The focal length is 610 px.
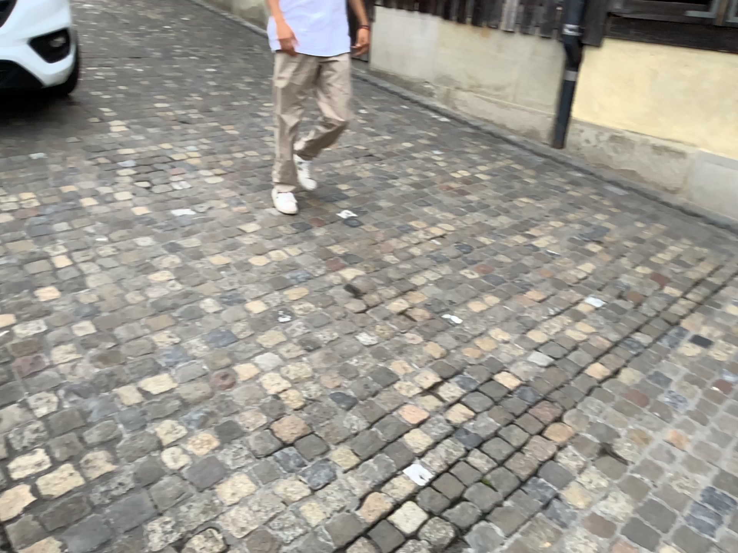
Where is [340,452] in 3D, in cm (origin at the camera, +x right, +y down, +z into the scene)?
(-7, 53, 184)

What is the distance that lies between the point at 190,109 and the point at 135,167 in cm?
127

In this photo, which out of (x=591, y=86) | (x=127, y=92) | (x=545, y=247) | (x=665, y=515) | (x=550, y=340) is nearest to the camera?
(x=665, y=515)

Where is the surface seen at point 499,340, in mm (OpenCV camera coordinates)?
(545, 253, 2455)

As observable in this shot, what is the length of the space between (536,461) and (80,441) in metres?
1.35

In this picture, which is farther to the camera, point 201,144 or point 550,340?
point 201,144

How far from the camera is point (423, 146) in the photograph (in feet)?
15.1

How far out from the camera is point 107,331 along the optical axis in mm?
2189

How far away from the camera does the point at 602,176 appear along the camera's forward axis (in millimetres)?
4473

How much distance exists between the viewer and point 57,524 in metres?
1.50

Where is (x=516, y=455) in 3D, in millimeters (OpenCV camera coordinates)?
(480, 559, 1916)

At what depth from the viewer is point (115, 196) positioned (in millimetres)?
3162

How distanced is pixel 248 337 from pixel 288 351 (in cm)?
17

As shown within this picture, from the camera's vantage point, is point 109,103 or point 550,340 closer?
point 550,340

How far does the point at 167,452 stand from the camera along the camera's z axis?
1748mm

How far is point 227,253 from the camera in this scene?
9.19 feet

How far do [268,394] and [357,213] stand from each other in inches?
61.5

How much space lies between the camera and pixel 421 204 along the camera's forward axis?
3.60 meters

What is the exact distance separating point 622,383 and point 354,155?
8.25 feet

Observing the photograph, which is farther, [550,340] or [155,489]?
[550,340]

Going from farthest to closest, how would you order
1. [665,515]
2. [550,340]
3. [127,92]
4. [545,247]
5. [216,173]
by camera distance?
[127,92], [216,173], [545,247], [550,340], [665,515]

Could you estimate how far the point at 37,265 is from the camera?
249cm

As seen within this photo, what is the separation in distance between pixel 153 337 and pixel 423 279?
48.1 inches
